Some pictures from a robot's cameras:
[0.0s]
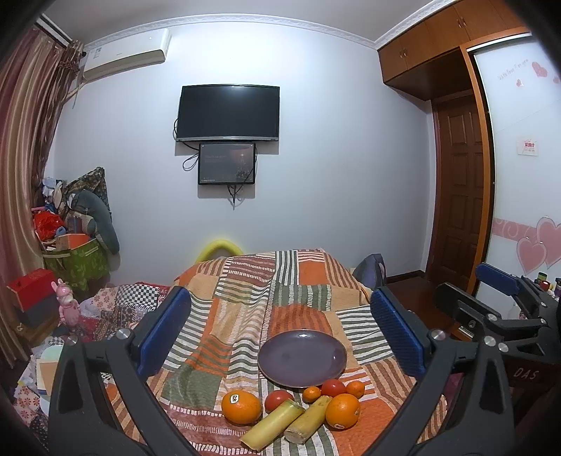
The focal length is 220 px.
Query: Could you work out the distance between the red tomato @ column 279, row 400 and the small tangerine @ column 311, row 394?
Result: 6.2 centimetres.
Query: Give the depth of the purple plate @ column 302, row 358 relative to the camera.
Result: 41.3 centimetres.
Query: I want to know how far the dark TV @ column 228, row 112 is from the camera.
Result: 131.0 centimetres.
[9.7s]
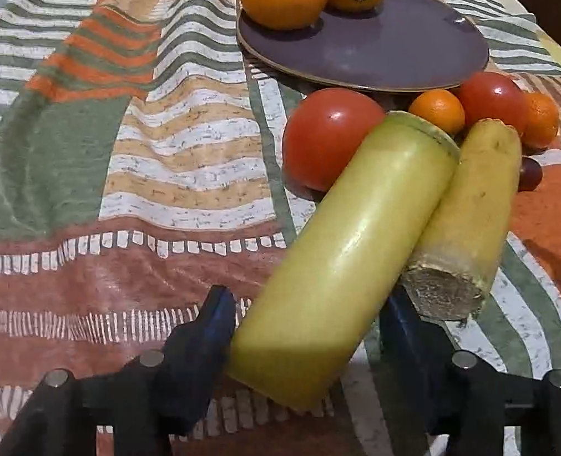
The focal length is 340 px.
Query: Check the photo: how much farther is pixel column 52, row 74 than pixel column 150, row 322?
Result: 5.5 centimetres.
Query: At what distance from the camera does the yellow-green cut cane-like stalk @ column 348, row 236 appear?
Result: 10.0 centimetres.
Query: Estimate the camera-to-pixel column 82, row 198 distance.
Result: 14.7 centimetres.
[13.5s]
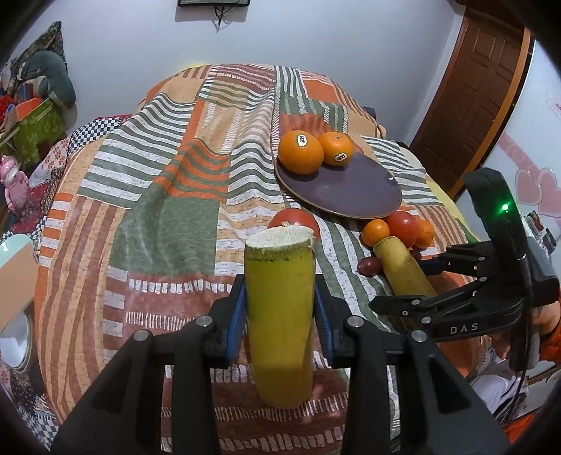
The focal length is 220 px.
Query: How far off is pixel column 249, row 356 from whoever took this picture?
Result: 13.4 centimetres.
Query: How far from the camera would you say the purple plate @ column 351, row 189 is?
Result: 30.3 centimetres.
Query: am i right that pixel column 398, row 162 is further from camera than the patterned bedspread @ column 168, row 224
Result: Yes.
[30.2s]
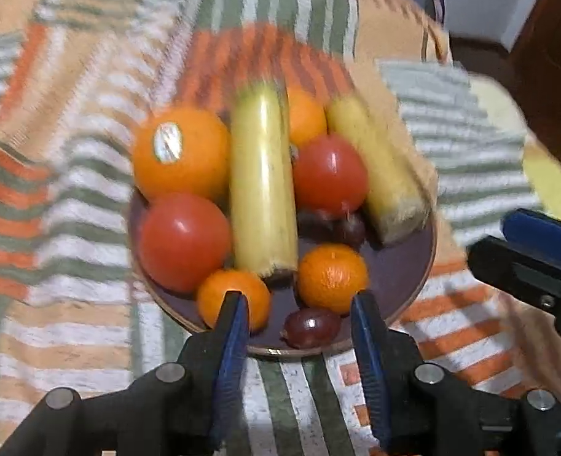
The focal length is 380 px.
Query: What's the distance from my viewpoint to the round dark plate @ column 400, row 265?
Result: 21.5 centimetres.
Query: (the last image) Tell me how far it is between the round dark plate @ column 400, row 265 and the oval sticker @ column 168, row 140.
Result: 15.0 centimetres.
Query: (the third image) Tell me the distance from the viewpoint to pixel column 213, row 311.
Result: 8.6 centimetres.
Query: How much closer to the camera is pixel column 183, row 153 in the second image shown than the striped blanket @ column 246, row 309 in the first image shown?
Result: 45.5 centimetres.
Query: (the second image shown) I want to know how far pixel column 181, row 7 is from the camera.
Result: 22.1 centimetres.
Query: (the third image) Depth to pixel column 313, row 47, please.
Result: 103.1 centimetres.
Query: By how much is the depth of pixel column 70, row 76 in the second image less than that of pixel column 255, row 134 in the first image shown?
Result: 119.5 centimetres.
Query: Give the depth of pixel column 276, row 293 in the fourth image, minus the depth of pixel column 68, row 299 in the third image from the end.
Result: 7.6 centimetres.
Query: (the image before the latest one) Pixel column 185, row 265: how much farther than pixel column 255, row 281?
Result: 8.0 centimetres.
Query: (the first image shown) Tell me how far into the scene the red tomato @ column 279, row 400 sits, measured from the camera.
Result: 26.4 centimetres.
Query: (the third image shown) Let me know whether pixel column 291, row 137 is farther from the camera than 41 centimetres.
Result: No.
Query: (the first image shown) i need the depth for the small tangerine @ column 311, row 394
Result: 28.9 centimetres.
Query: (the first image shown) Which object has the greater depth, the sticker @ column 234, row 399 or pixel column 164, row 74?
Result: Pixel column 164, row 74.
